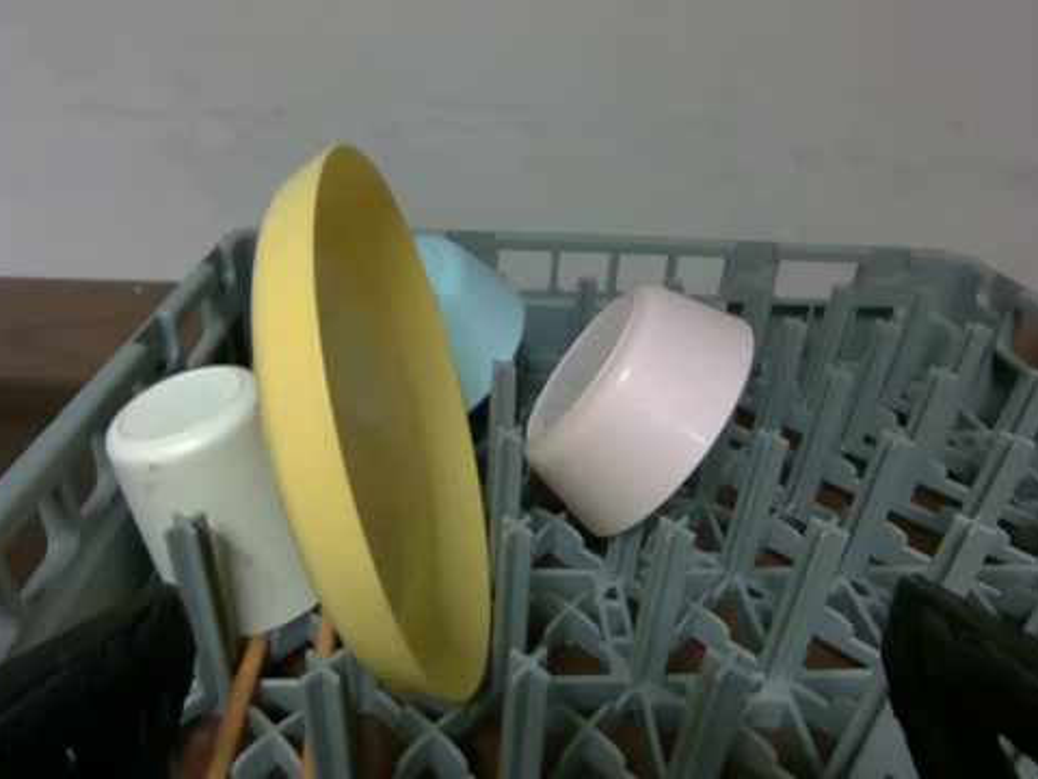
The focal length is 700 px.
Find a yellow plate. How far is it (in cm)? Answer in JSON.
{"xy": [368, 442], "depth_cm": 27.9}
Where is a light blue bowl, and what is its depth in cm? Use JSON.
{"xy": [478, 299], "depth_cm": 34.3}
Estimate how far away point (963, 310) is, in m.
0.454
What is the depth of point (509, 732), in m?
0.189
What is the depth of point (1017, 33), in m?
0.537
